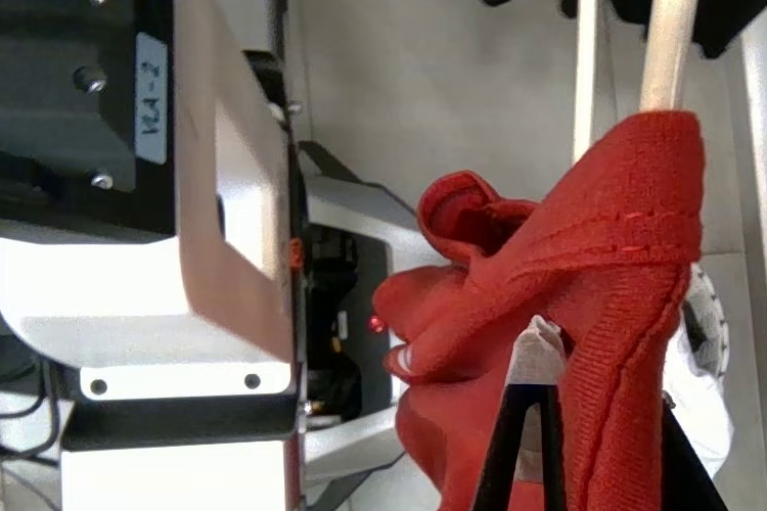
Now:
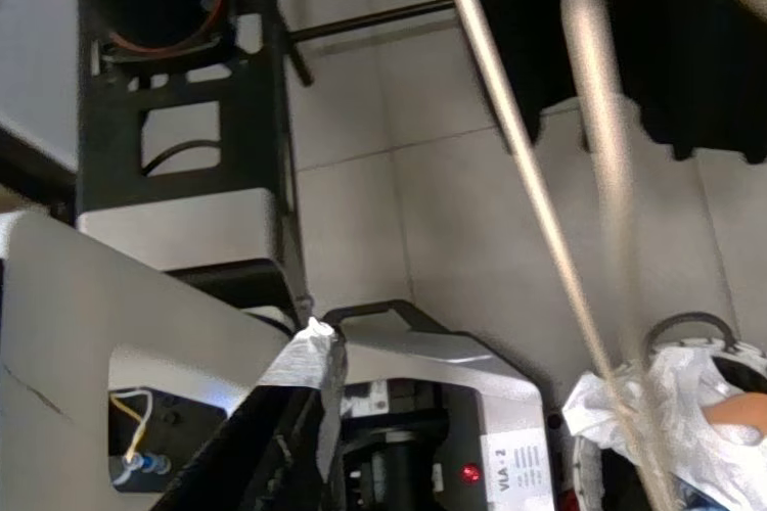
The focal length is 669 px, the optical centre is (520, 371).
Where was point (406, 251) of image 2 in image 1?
[308, 93]
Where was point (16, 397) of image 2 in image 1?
[181, 114]
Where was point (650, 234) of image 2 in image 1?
[559, 115]
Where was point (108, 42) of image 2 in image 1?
out of view
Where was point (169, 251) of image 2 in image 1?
hidden
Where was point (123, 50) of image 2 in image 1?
out of view
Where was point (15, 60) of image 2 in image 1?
out of view
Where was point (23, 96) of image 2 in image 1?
out of view
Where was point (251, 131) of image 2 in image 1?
out of view
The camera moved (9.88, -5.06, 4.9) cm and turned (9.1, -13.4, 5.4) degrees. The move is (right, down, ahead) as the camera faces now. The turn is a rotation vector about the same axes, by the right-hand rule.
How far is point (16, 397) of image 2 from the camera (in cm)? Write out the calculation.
Same point in image 1: (181, 114)
Lens distortion: small
Without the rotation = (181, 114) rotated by (-9.1, 13.4, -5.4) degrees = (354, 268)
Parallax in x = 354 - 16 = 338 px
Pixels from centre = 354 - 520 = -166 px
Depth = (focal length × move right - pixels from centre × move ahead) / parallax = (669 × 9.88 - (-166) × 4.9) / 338 = (6609.72 - (-813.4)) / 338 = 7423.12 / 338 = 22.0 cm
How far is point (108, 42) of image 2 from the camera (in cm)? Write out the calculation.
Same point in image 1: out of view, so can't triangulate
Depth by eye ≈ 48.4 cm
